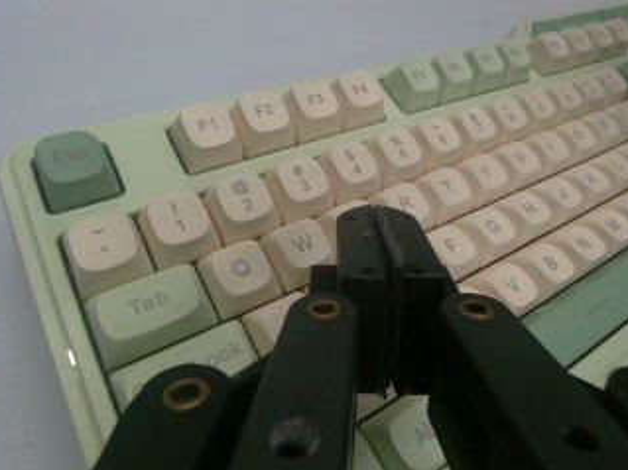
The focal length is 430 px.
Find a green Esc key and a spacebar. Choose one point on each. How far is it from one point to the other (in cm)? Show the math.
Green Esc key: at (75, 170), depth ≈ 11.0 cm
Spacebar: at (585, 313), depth ≈ 13.1 cm
Difference in the image plane ≈ 15.0 cm
Depth difference = 13.1 - 11.0 = 2.1 cm
Total distance = √(difference in the image plane² + depth difference²) = √(15.0² + 2.1²) = 15.1 cm
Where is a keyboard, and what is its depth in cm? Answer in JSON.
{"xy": [550, 138], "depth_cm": 17.0}
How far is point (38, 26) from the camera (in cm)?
19.1
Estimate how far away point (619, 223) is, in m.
0.154
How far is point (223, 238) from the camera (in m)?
0.118
